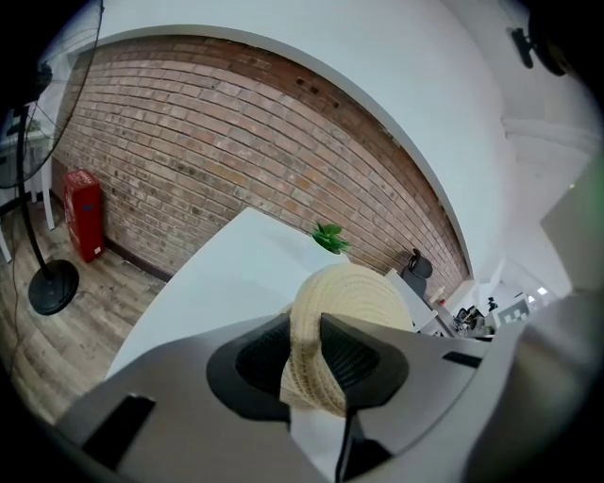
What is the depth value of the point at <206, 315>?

176 millimeters.

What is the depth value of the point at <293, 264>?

445 millimeters.

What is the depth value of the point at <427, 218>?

862 millimeters.

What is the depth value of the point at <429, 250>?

1024 millimeters.

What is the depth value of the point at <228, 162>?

548 millimeters.

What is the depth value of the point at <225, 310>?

202 millimeters.

